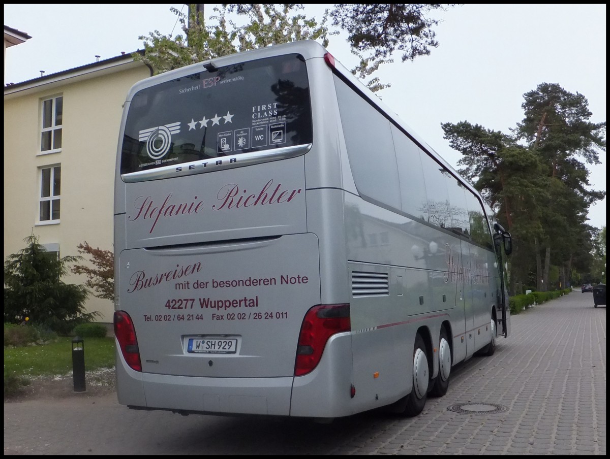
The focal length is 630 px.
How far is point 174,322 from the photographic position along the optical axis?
5820 mm

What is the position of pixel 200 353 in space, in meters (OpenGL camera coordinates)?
(-0.94, -1.11, -5.64)

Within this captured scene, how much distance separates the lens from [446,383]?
29.1 feet

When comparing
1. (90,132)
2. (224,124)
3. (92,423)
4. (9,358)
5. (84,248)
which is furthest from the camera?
(90,132)

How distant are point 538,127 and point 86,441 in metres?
47.9

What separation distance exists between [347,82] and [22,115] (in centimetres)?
2086

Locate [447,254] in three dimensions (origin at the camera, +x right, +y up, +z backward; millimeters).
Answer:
(2091, -363, -9234)

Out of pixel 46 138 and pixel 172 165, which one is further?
pixel 46 138

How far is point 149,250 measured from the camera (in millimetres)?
6035

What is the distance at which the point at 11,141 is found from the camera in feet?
78.3

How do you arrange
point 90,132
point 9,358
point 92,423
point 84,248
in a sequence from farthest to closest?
1. point 90,132
2. point 84,248
3. point 9,358
4. point 92,423

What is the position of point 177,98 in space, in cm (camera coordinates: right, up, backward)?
(-127, 130, -624)

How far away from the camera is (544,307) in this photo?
143ft

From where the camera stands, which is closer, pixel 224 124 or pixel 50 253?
pixel 224 124

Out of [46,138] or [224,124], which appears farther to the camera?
[46,138]

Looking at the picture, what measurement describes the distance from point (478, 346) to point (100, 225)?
1390cm

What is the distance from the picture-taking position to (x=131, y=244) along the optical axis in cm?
615

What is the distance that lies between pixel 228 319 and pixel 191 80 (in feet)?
7.89

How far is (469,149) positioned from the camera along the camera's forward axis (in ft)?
133

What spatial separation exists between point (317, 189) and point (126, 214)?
2.08 metres

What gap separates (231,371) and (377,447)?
170 cm

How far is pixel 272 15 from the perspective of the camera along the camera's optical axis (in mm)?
12953

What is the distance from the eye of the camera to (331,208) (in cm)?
533
